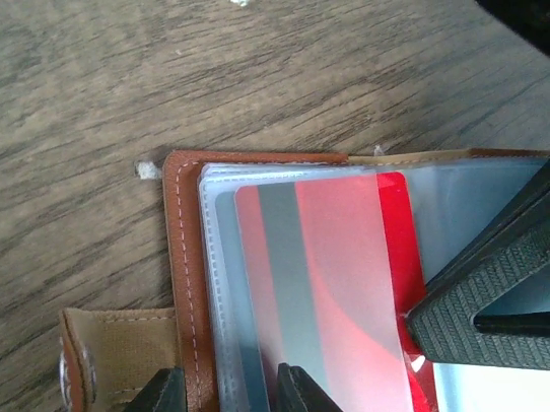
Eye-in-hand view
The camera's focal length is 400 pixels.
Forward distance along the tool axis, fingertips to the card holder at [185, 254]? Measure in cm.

1.9 cm

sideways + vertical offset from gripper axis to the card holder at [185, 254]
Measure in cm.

Left 1.2 cm; up 2.8 cm

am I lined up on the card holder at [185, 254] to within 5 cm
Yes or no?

Yes

